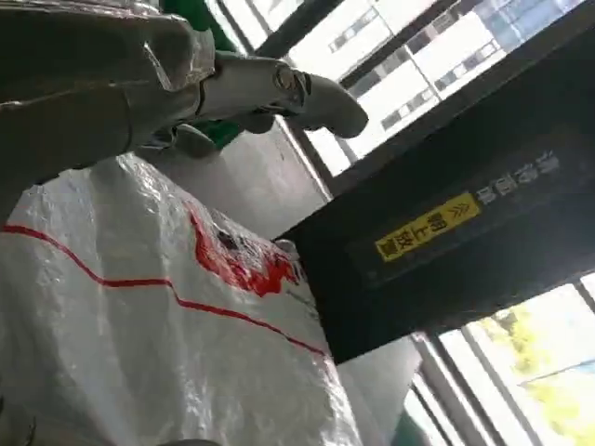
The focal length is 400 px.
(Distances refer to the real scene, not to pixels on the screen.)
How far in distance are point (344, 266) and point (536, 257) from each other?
0.516ft

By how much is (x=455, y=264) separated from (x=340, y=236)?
104 millimetres

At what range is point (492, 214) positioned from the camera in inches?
12.91

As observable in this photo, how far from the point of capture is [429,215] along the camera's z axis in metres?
0.35

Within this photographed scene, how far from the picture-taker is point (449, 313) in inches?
13.93

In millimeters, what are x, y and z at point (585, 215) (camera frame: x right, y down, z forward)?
(208, -6, 302)

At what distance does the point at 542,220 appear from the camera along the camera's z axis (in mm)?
313

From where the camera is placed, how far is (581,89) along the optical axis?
0.961ft

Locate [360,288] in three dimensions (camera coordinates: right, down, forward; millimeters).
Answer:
(59, 63, 385)

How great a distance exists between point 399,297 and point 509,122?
0.557ft

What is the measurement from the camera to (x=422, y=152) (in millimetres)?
348

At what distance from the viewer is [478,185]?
330 mm

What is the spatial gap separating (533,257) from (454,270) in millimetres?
58

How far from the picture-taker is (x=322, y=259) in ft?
1.32
